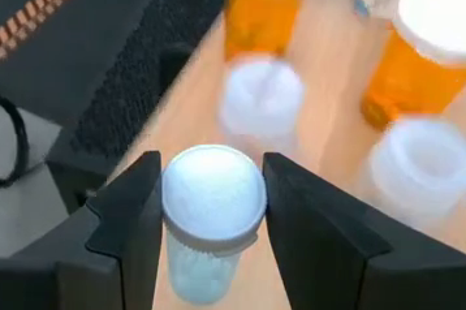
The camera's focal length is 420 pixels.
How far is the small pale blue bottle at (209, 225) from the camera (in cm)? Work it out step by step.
Physical size ~ 2.0 cm
Opposite edges: (165, 225), (258, 225)
Size in pixels = 258 - 165 = 93 px
Distance = focal length * physical size / size in pixels = 420 * 2.0 / 93 = 9.0 cm
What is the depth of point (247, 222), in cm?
9.1
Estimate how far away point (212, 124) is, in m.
0.224
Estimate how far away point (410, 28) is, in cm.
17.9
